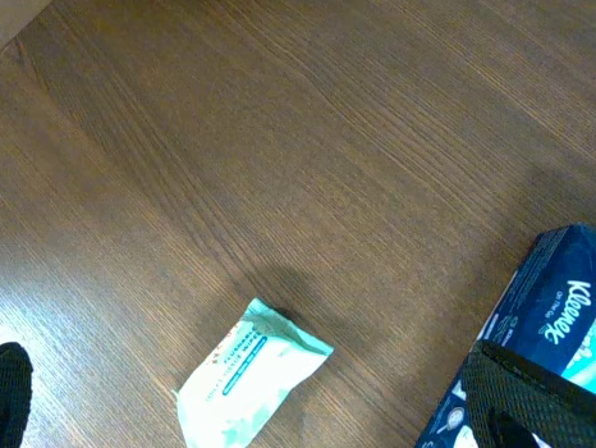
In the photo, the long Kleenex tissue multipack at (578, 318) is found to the right of the gripper.
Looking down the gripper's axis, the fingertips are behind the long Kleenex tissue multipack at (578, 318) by 0.134 meters.
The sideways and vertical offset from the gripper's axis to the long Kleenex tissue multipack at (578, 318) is 0.199 meters right and 0.097 meters down.
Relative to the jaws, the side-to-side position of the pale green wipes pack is 0.005 meters right.
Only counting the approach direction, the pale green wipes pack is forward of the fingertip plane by 0.147 meters.
